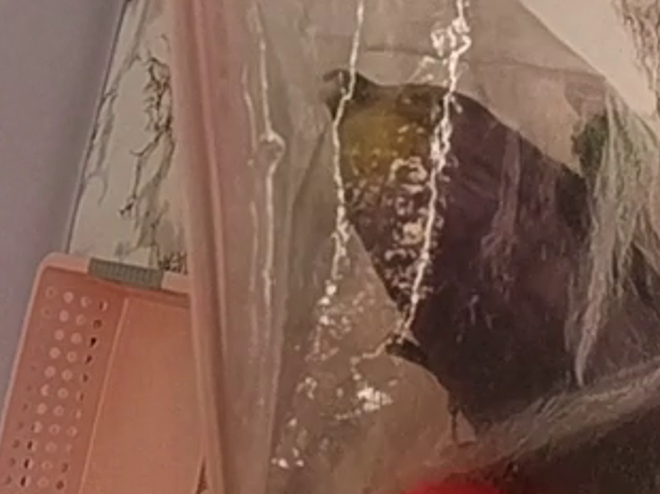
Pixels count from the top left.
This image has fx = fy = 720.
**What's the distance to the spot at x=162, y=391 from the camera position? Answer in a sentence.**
In camera coordinates, the spot at x=162, y=391 has a depth of 50.6 centimeters.

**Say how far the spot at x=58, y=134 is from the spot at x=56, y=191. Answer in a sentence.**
The distance from the spot at x=58, y=134 to the spot at x=56, y=191 is 5.6 centimeters.

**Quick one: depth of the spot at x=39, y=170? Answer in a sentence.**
The z-distance from the camera to the spot at x=39, y=170 is 62.5 centimeters.

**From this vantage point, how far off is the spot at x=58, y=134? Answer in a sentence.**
Looking through the camera, the spot at x=58, y=134 is about 64.2 centimeters away.

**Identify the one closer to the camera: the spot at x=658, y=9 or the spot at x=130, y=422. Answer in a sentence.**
Of the spot at x=658, y=9 and the spot at x=130, y=422, the one in front from the camera's view is the spot at x=658, y=9.

